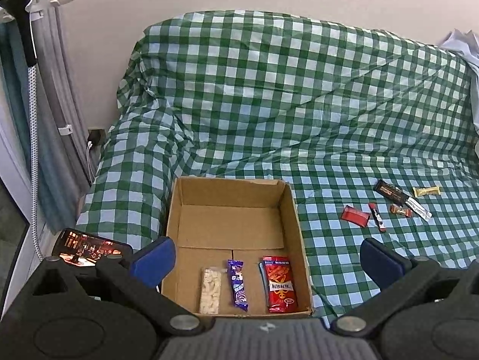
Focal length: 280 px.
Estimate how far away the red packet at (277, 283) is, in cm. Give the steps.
Physical size ≈ 5.7 cm
Endpoints: (266, 285), (292, 282)
Apparent size = √((292 − 266)² + (285 − 282)²) = 26 px
Distance from the camera = focal length × physical size / apparent size = 280 × 5.7 / 26 = 61.4 cm
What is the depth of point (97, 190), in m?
0.54
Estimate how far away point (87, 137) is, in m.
1.04
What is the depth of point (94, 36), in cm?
80.2
